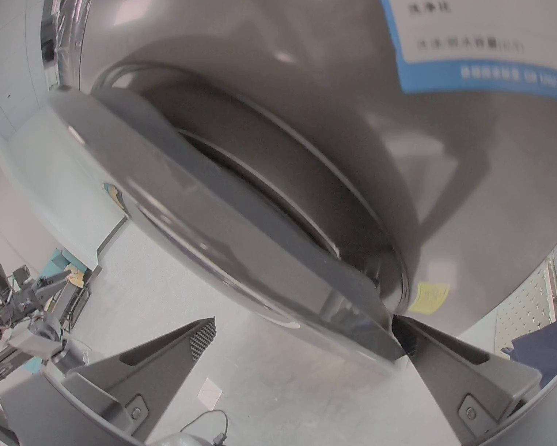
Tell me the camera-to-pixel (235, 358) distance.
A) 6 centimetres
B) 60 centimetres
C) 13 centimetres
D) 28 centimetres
B) 60 centimetres
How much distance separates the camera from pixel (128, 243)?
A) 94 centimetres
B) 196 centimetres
B) 196 centimetres
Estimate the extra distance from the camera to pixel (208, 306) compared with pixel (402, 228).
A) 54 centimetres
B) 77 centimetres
B) 77 centimetres
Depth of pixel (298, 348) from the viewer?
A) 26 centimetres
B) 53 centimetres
B) 53 centimetres
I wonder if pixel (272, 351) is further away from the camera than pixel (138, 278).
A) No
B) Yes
A) No
